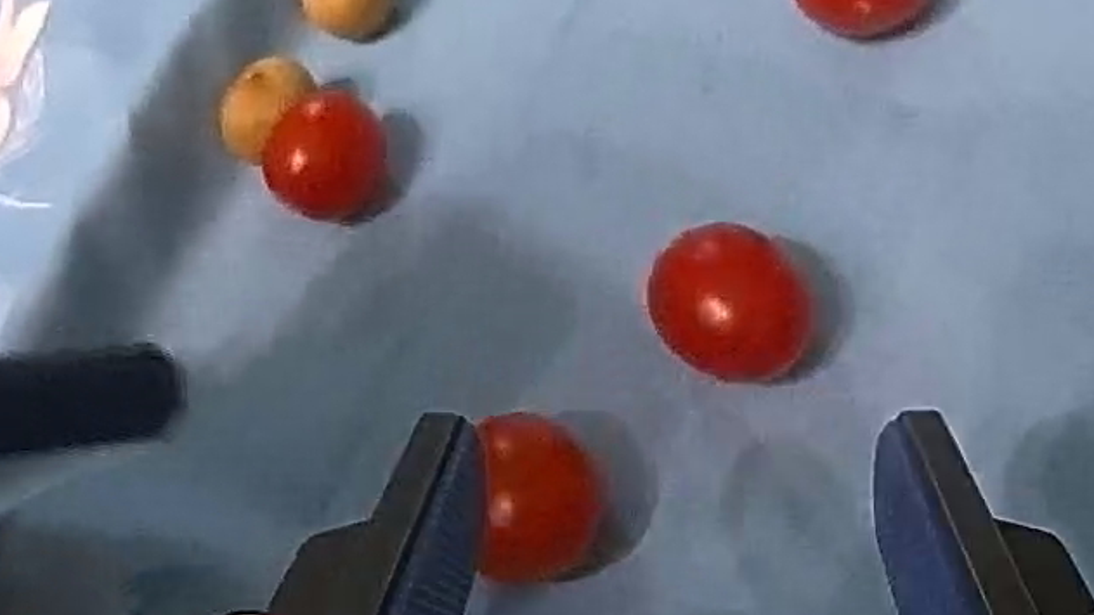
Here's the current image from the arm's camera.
1. If the robot turns its camera a little to the right, does the glossy tomato @ x=732, y=300 move toward the middle of the view?
yes
2. Should the camera pan left to bring the glossy tomato @ x=732, y=300 to the centre of the shot?
no
